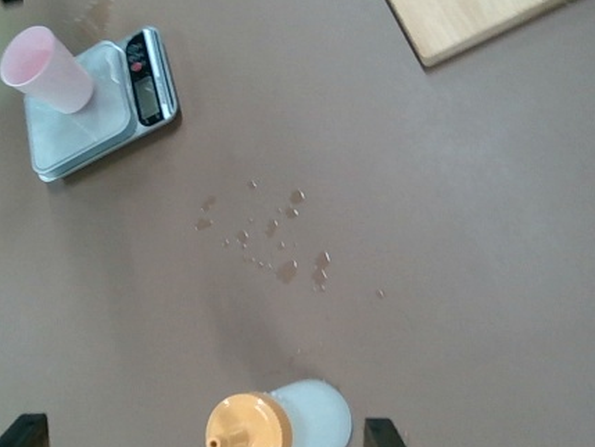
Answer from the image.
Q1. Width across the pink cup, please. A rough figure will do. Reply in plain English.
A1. The physical width of the pink cup comes out to 6 centimetres.

